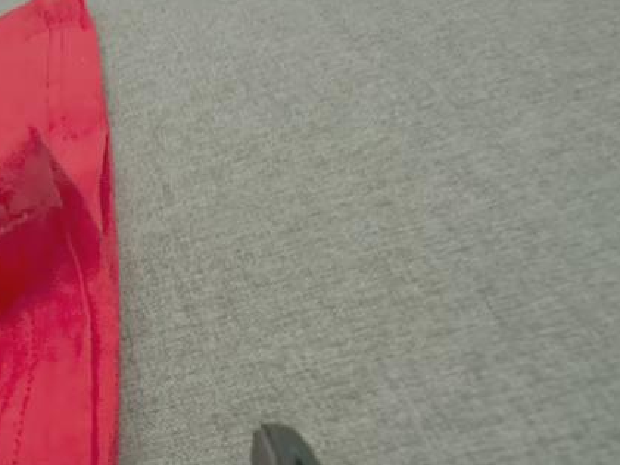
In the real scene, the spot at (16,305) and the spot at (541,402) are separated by 9.6 cm, point to point.
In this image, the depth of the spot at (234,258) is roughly 16.2 cm.
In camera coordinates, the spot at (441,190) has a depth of 17.8 cm.
